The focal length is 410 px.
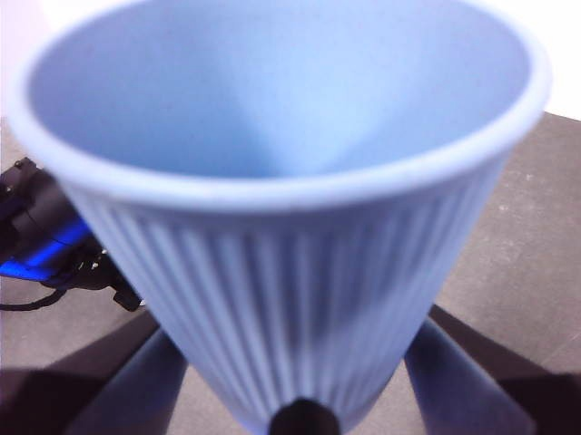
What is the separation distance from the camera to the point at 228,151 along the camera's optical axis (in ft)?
0.378

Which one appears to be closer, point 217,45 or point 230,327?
point 230,327

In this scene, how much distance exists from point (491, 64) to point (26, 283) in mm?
569

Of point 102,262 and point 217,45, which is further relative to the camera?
point 102,262

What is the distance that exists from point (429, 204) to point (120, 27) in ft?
0.245

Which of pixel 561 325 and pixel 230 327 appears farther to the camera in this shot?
pixel 561 325

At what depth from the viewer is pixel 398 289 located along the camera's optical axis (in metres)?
0.065

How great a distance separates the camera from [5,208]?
0.317 metres

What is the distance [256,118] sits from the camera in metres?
0.115

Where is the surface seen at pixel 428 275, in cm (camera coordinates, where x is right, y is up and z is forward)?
(2.1, -1.0, 6.7)

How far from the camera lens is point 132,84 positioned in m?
0.090

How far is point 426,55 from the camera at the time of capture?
91 mm

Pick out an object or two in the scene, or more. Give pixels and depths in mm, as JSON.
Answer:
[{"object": "blue cup", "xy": [282, 227], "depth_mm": 49}]

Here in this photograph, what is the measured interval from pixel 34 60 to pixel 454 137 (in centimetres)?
7.9

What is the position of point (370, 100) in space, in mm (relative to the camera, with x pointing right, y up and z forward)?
(19, 30, 105)

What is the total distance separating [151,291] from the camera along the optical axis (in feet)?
0.220

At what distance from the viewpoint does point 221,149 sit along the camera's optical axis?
0.374 ft

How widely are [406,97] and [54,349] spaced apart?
0.475 metres
